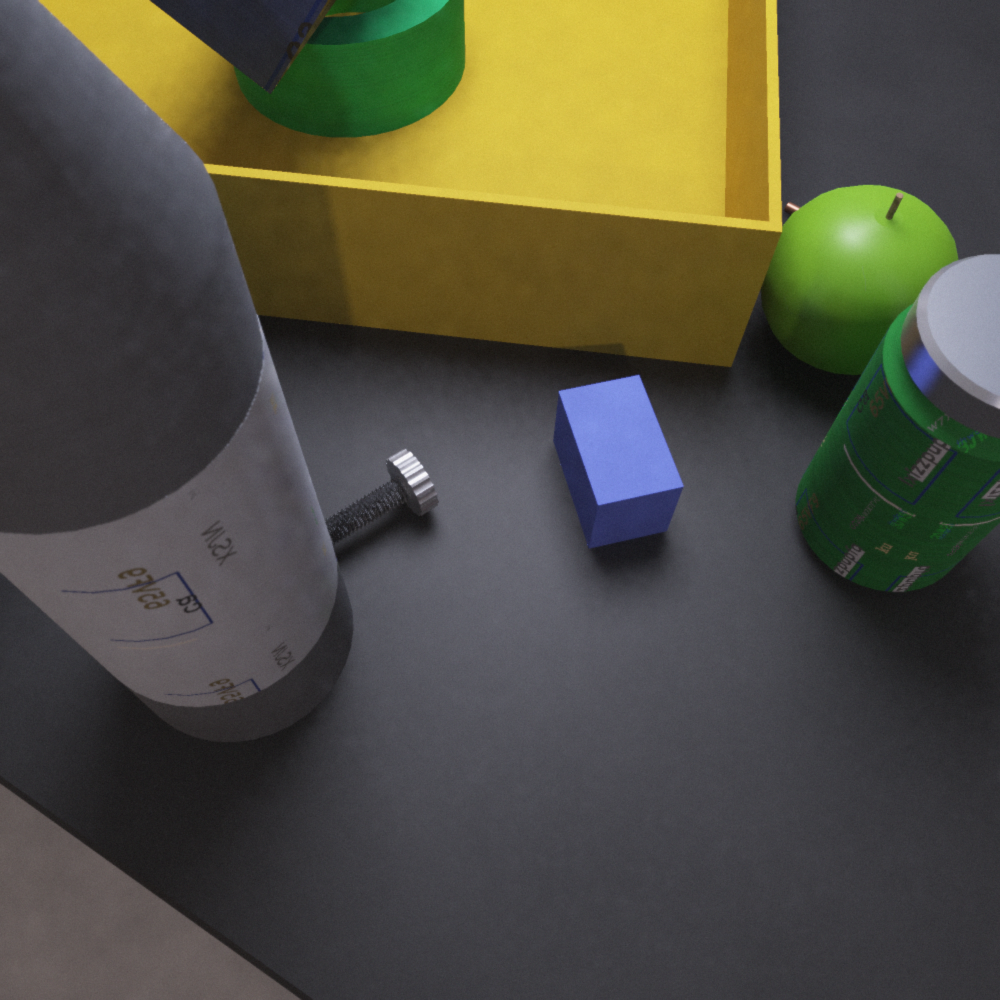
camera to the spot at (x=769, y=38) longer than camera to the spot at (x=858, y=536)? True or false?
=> True.
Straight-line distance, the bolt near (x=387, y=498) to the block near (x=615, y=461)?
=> 8.2 cm.
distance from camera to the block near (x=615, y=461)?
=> 32.0 cm.
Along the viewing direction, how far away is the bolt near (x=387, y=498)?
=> 33.2 cm.
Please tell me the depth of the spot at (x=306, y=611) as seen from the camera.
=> 26.1 cm.
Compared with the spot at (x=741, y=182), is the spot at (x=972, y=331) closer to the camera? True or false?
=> True.
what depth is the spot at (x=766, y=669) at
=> 31.9 cm.
